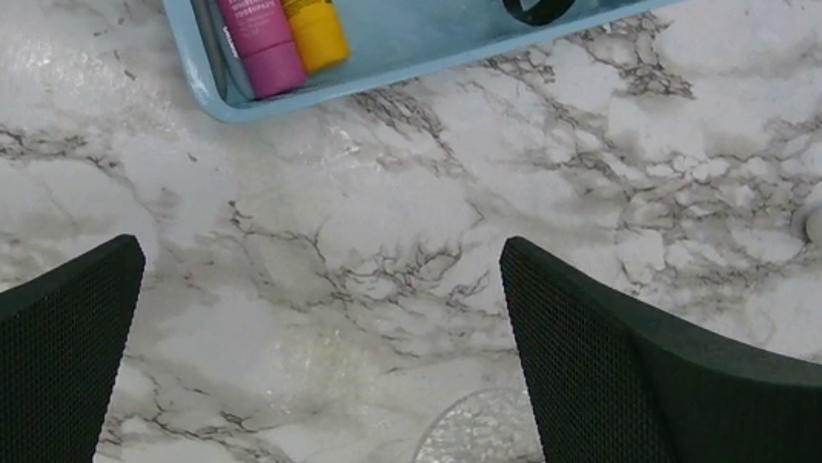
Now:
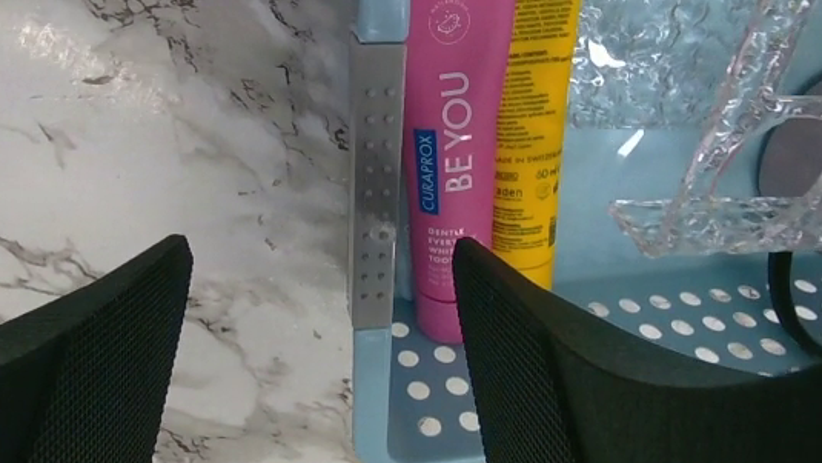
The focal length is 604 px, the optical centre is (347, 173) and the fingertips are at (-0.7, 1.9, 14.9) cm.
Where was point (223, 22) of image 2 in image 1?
out of view
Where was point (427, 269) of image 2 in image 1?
[239, 27]
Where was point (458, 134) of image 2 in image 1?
out of view
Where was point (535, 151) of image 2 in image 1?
out of view
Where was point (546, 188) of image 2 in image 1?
out of view
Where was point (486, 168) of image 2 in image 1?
out of view
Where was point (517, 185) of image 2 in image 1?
out of view
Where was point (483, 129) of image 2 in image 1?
out of view
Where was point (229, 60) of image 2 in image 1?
out of view
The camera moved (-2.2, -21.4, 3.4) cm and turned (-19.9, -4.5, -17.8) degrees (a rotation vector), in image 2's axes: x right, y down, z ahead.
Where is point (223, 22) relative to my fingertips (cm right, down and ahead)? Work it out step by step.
In image 1: out of view, so can't triangulate
Estimated depth ≈ 20.5 cm
Right of the camera = (x − centre x) × depth ÷ focal length = (223 − 347) × 20.5 ÷ 604 = -4.2 cm
Down from the camera = (y − centre y) × depth ÷ focal length = (22 − 173) × 20.5 ÷ 604 = -5.1 cm
From the fingertips = (right, down, depth) − fingertips = (-4.2, -5.1, 20.5) − (-0.7, 1.9, 14.9) = (-3.5, -7.0, 5.6) cm
Would the fingertips close on that exact spot? no
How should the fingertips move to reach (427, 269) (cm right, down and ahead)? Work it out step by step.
In image 1: (239, 27)
Lens distortion: small
With the camera's turn undone = (239, 27) rotated by (19.9, 4.5, 17.8) degrees = (367, -245)
Shift in y = -245 − 269 = -514 px
Pixels from centre = -245 − 173 = -418 px
Depth = (focal length × move down − pixels from centre × move ahead) ÷ shift = (604 × (-21.4) − (-418) × 3.4) ÷ (-514) = (-12925.6 − (-1421.2)) ÷ (-514) = -11504.4 ÷ (-514) = 22.4 cm
Right of the camera = (x − centre x) × depth ÷ focal length = (427 − 347) × 22.4 ÷ 604 = 3.0 cm
Down from the camera = (y − centre y) × depth ÷ focal length = (269 − 173) × 22.4 ÷ 604 = 3.6 cm
From the fingertips = (right, down, depth) − fingertips = (3.0, 3.6, 22.4) − (-0.7, 1.9, 14.9) = (3.7, 1.7, 7.5) cm
Would the fingertips close on that exact spot? no
